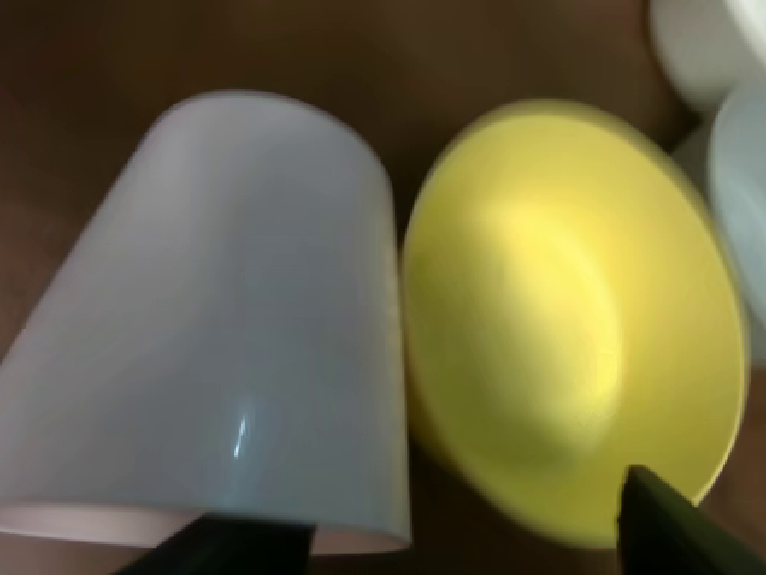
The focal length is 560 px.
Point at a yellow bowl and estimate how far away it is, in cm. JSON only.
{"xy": [575, 319], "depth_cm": 20.4}
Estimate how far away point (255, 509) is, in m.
0.07
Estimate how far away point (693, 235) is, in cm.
18.3
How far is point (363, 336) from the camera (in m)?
0.09
